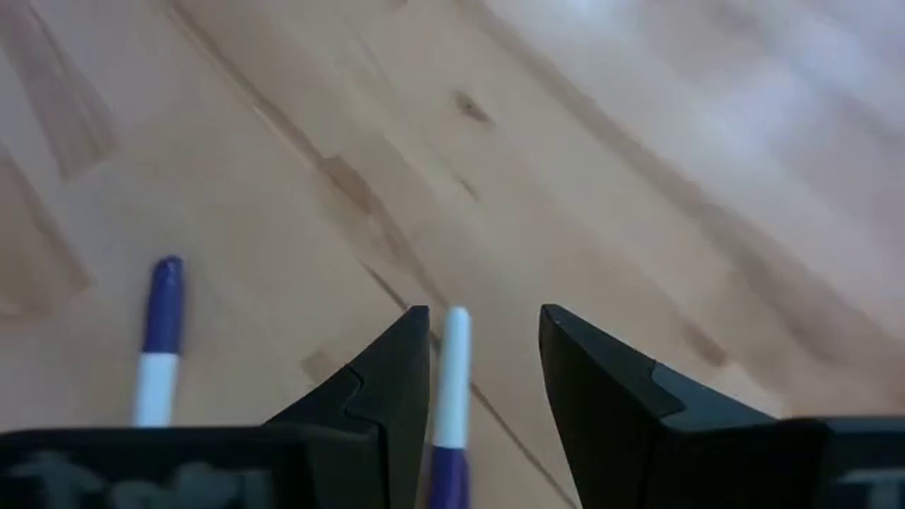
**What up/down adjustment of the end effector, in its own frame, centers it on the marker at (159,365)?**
down 1.6in

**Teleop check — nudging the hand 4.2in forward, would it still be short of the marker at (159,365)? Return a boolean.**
false

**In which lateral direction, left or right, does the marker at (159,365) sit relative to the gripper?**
left

